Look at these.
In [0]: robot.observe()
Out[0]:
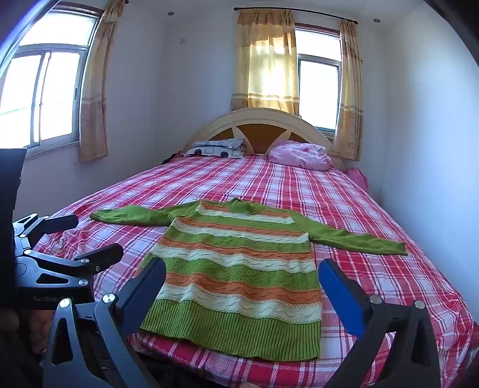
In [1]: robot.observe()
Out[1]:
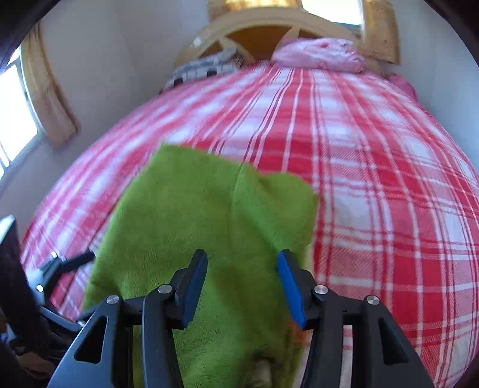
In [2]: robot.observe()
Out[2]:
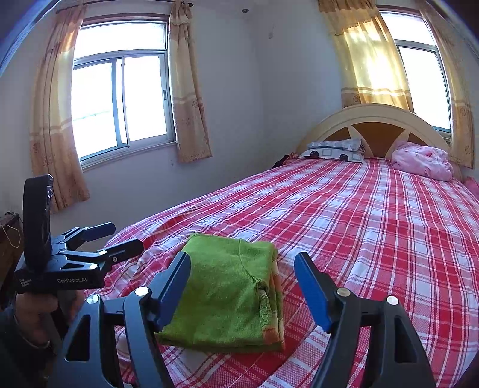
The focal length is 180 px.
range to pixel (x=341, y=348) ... 44 millimeters.
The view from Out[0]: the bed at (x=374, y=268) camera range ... 370 millimeters.
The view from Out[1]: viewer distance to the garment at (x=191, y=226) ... 149 millimeters.
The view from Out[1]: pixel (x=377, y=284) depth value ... 118 millimeters.
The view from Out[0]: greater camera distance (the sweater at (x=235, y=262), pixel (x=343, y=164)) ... Pixel (x=343, y=164).
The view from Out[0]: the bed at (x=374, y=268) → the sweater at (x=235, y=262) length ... 363 millimeters.
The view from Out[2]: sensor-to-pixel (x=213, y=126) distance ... 1717 millimeters.
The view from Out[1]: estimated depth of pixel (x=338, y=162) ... 224 millimeters.
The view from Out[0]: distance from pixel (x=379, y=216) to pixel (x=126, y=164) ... 2316 millimeters.
